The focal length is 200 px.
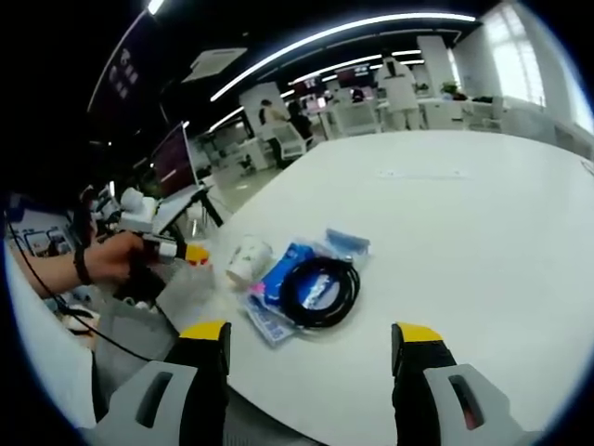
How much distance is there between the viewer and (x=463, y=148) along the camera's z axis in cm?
50.9

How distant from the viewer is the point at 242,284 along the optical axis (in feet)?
1.129

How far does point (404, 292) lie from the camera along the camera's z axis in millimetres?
237

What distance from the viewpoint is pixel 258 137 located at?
3.415m

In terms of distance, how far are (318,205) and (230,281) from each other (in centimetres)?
28.4

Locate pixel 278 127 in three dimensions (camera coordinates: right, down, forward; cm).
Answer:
(-39.1, -156.7, 261.8)

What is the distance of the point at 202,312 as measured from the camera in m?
0.337

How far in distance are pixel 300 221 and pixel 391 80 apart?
8.709ft

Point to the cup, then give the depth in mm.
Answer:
(248, 260), 340 mm

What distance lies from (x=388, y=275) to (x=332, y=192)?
32.3 centimetres

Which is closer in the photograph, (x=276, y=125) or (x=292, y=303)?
(x=292, y=303)

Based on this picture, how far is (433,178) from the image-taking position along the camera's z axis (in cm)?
42.1

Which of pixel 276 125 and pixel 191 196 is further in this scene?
pixel 276 125

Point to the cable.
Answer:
[320, 292]

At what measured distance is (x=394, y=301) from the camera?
23.2 cm

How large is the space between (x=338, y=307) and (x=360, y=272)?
0.247 ft

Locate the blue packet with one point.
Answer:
(281, 269)

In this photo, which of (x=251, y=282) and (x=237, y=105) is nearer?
(x=251, y=282)

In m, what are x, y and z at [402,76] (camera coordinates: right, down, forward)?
(1.264, -2.035, 1.713)

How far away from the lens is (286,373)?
0.202m
